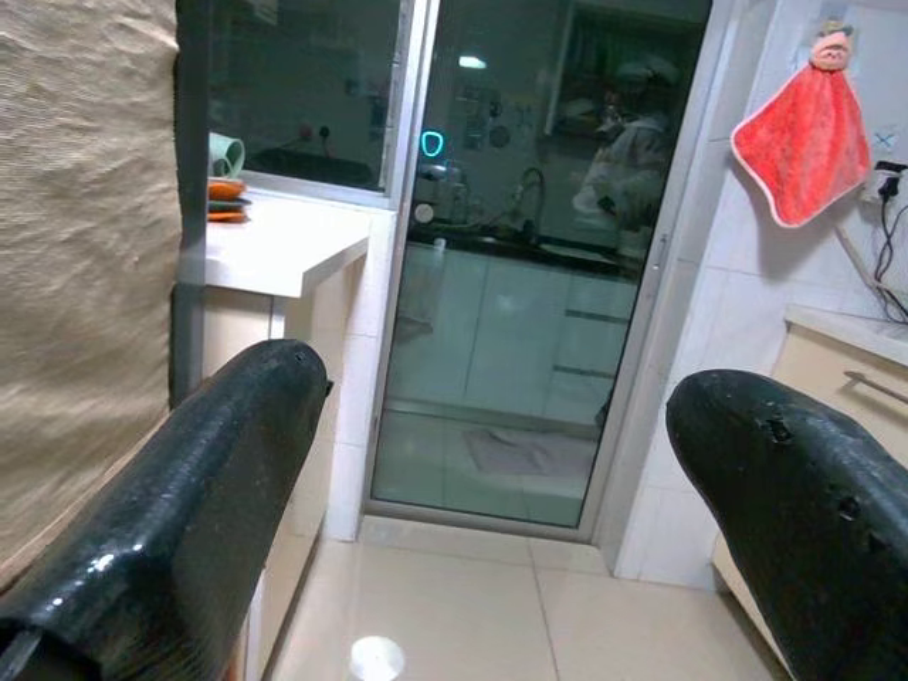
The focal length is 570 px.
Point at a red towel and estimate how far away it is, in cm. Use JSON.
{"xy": [802, 145], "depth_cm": 102.9}
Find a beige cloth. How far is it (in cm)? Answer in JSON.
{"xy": [90, 233], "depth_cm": 35.6}
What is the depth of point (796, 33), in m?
1.03
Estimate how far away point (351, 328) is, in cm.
119.1
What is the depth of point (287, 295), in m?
0.71
